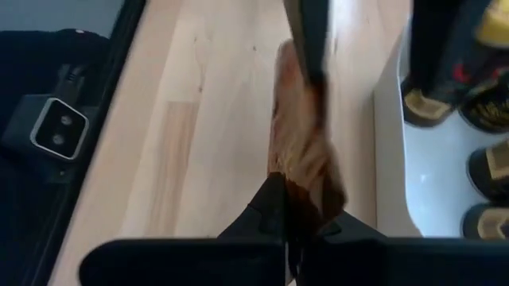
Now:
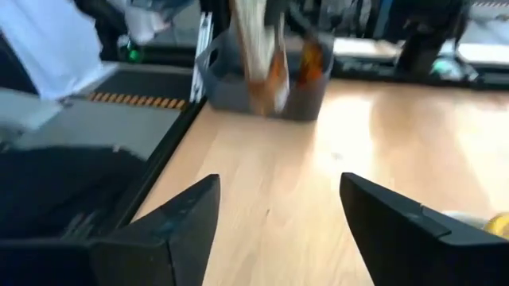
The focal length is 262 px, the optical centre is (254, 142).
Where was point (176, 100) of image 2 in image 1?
out of view
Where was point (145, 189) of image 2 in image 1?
[125, 44]
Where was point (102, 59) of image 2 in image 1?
out of view
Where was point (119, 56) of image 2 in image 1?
out of view
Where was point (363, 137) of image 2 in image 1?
out of view
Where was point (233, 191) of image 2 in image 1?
[218, 34]
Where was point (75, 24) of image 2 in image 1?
out of view
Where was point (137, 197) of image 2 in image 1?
[120, 52]
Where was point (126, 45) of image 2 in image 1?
out of view
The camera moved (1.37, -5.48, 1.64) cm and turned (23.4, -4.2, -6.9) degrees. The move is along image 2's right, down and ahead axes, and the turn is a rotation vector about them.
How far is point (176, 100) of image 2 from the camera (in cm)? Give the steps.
Same point in image 1: out of view, so can't triangulate
Depth by eye ≈ 45.1 cm
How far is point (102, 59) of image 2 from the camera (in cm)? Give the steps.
Same point in image 1: out of view, so can't triangulate
Depth by eye ≈ 56.3 cm
